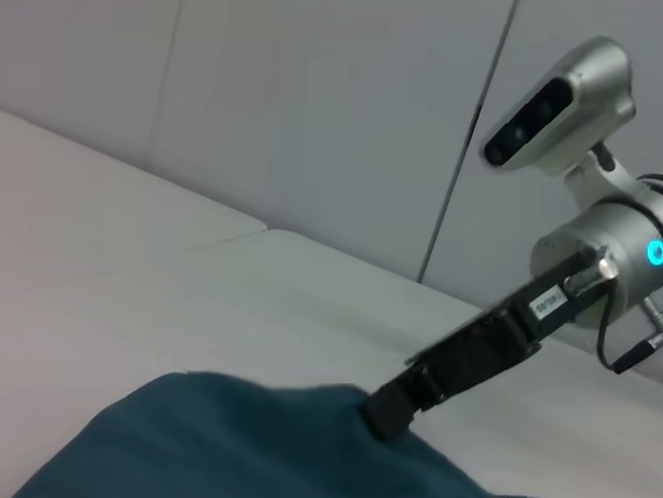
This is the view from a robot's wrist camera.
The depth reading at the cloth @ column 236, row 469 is 384 mm.
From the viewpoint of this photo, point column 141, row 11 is 936 mm away.
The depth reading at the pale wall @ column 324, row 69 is 867 mm.
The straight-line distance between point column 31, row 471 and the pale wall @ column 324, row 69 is 608 mm.
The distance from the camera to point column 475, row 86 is 811 mm.
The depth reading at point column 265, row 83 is 895 mm.
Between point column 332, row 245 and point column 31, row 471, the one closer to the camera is point column 31, row 471.
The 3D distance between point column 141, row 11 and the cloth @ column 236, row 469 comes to 706 mm.
